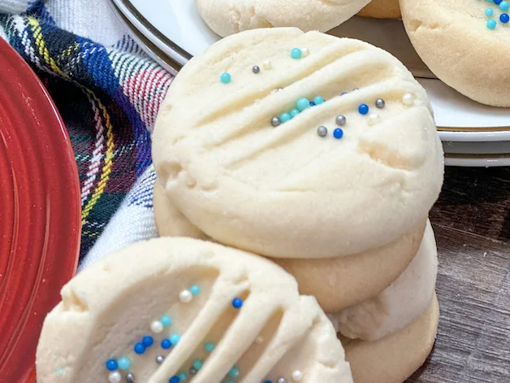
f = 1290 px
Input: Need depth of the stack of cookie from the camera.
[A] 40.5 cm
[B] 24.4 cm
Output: B
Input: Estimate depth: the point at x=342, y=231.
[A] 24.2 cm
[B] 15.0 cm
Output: A
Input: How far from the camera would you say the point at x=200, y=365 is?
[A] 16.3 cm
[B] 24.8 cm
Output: B
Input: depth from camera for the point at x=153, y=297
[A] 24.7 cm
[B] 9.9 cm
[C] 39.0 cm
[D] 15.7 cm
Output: A
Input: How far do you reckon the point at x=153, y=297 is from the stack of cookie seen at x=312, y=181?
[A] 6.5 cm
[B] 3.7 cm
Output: B
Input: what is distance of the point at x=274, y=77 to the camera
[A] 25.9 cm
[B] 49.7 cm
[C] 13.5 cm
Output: A
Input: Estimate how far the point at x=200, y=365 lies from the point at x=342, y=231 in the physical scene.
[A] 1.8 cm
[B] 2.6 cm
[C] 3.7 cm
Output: C
